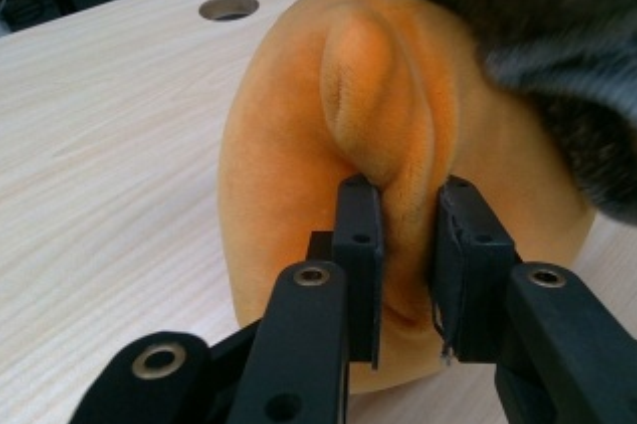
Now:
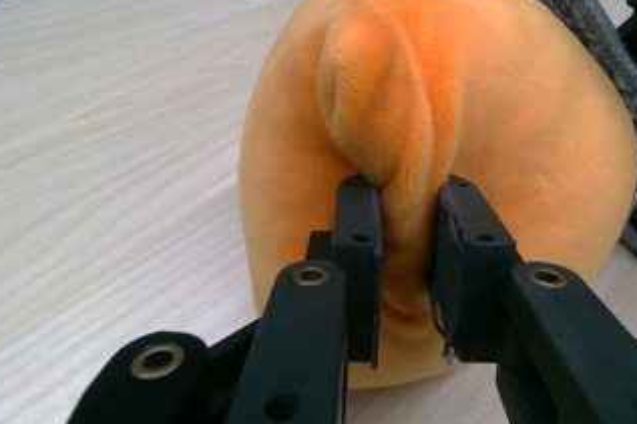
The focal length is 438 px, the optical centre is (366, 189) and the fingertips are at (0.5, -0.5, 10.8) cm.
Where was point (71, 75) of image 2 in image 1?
[51, 112]
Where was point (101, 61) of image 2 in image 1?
[80, 96]
